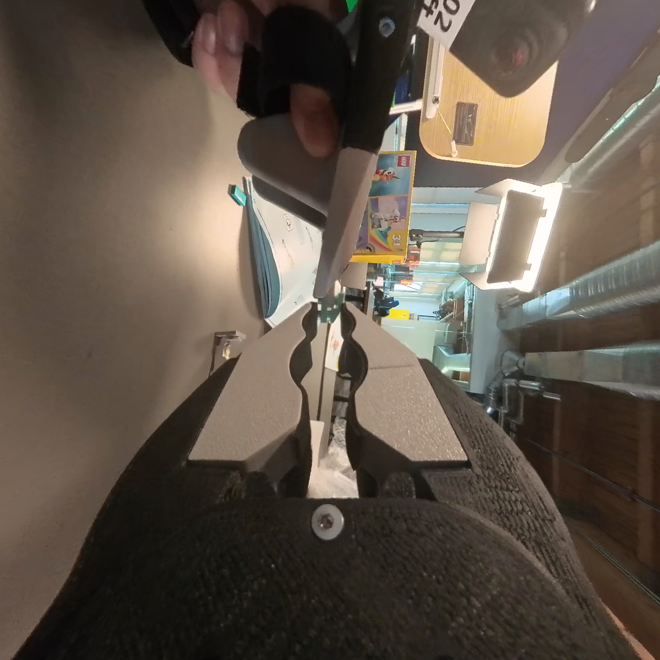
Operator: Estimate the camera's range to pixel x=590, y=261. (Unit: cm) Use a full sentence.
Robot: The distance between the lens and pixel x=590, y=261 is 329 cm.
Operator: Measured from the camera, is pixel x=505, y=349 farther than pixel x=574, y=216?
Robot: yes
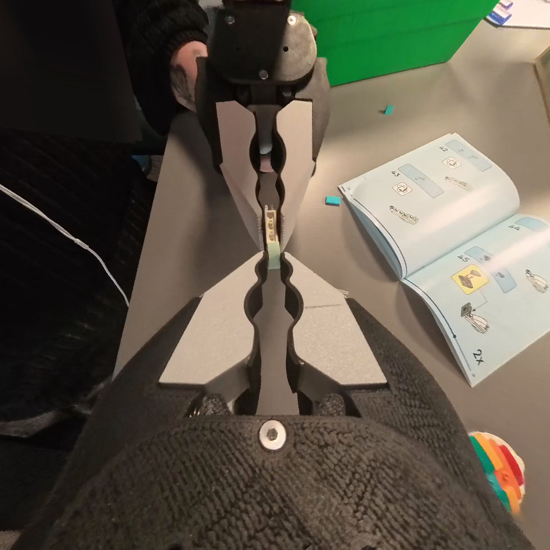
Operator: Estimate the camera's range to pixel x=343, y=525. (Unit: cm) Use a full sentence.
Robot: The distance between the lens and pixel x=343, y=525 is 4 cm.
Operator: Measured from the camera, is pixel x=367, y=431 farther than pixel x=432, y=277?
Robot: no
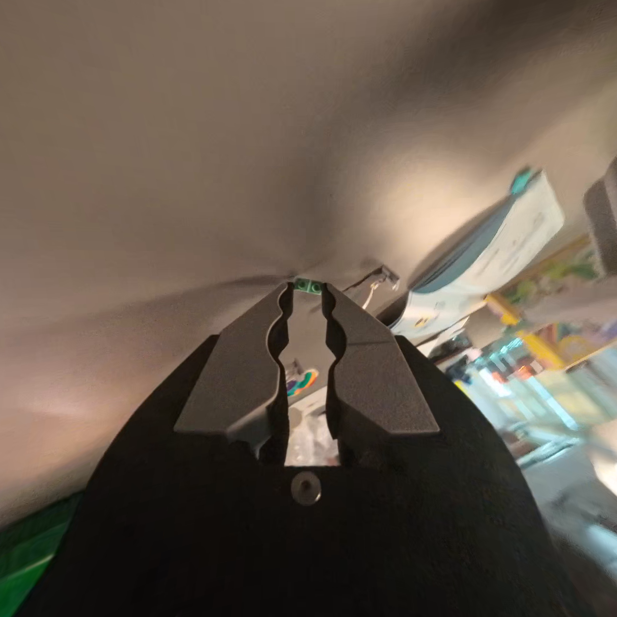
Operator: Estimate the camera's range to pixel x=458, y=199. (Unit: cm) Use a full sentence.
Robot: The distance between the lens and pixel x=458, y=199 is 17 cm.
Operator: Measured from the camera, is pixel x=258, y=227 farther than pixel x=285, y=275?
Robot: no
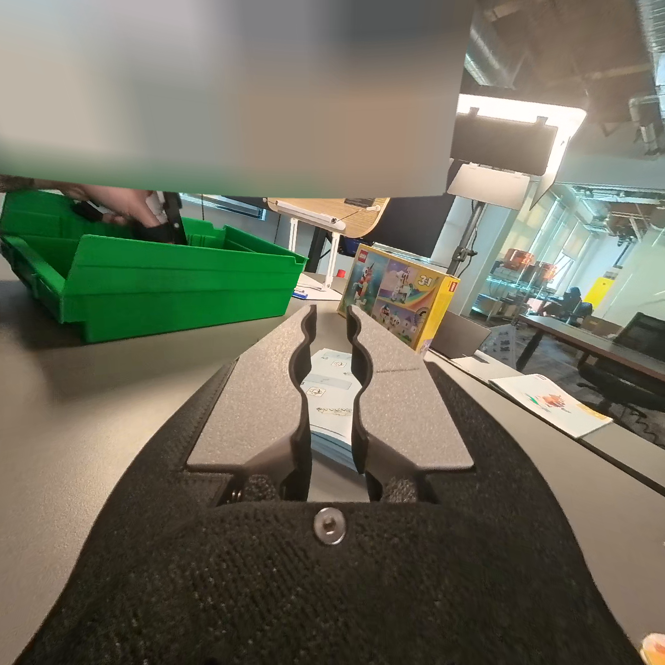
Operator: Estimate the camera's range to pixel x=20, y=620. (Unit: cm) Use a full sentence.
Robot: The distance between the lens and pixel x=20, y=620 is 10 cm.
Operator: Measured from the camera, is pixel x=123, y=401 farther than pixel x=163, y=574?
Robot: yes
